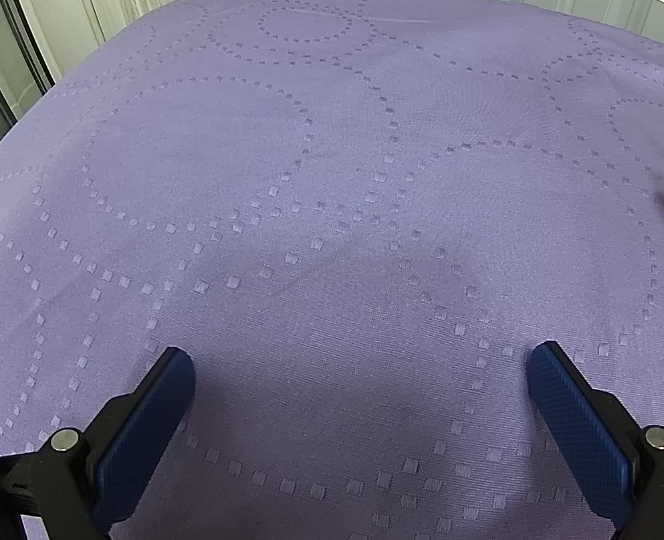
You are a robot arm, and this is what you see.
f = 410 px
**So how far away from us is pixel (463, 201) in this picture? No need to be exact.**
129 millimetres

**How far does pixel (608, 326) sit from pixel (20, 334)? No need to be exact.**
191 millimetres

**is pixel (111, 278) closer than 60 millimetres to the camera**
no

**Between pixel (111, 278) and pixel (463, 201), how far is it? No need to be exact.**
119 millimetres

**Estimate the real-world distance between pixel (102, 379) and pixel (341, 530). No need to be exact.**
77 millimetres

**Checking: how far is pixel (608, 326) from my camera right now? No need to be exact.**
103 millimetres

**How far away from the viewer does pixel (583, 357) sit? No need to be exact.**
99 millimetres

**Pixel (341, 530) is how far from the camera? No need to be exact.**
84 millimetres

